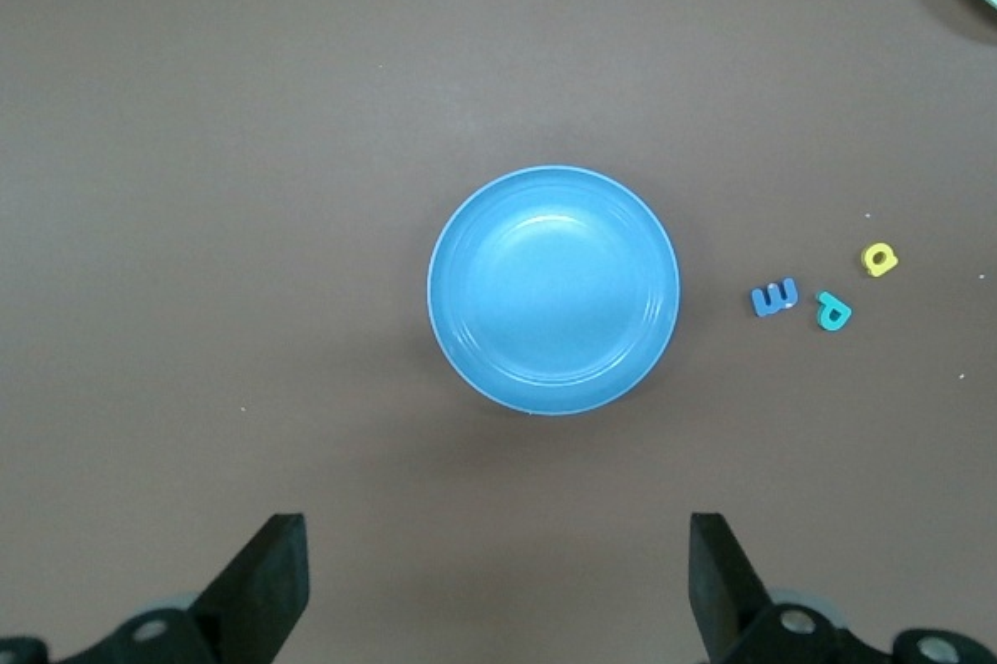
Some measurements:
right shift needed to reach the blue plate at column 553, row 274?
A) Yes B) No
A
In gripper-forward terms, how far away is the blue plate at column 553, row 274 from the tips?
A) 37 centimeters B) 10 centimeters C) 24 centimeters D) 15 centimeters
A
